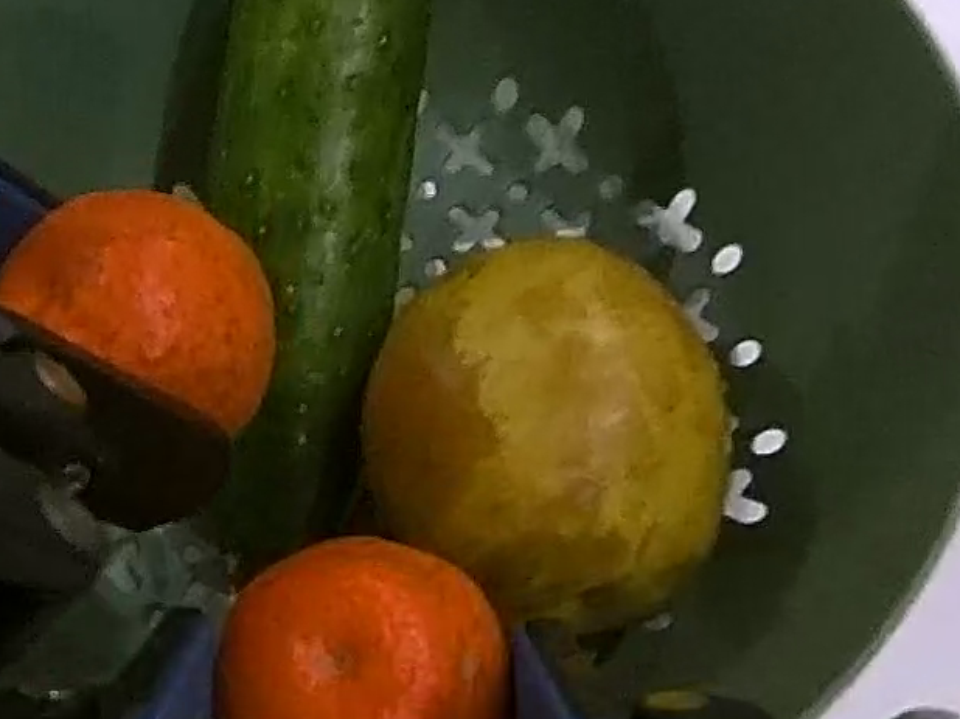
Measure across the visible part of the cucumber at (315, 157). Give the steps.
Actual size ≈ 3.5 cm
Edges: (211, 144), (410, 170)
Size in pixels = √((410 - 211)² + (170 - 144)²) = 201 px
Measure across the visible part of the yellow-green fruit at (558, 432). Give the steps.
Actual size ≈ 6.3 cm
Edges: (398, 317), (712, 542)
Size in pixels = √((712 - 398)² + (542 - 317)²) = 386 px
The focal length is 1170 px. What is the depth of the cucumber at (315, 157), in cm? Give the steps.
Depth = focal length · actual size / size in pixels = 1170 · 3.5 / 201 = 20.4 cm
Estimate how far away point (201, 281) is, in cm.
15.5
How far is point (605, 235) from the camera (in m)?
0.248
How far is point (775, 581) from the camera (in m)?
0.178
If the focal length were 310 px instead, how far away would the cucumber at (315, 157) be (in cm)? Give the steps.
Depth = focal length · actual size / size in pixels = 310 · 3.5 / 201 = 5.4 cm
